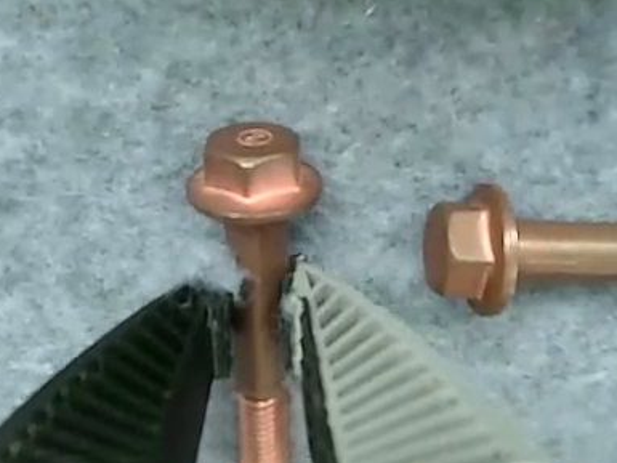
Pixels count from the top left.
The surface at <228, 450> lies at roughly 0.142 meters from the camera.
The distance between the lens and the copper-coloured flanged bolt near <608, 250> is 0.115 meters.
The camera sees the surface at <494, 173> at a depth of 0.120 meters.
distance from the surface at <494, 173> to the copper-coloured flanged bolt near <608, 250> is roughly 0.021 meters
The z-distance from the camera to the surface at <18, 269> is 0.125 meters.
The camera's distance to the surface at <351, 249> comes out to 0.125 meters.
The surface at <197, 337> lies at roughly 0.114 meters from the camera.
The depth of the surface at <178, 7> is 0.107 meters.
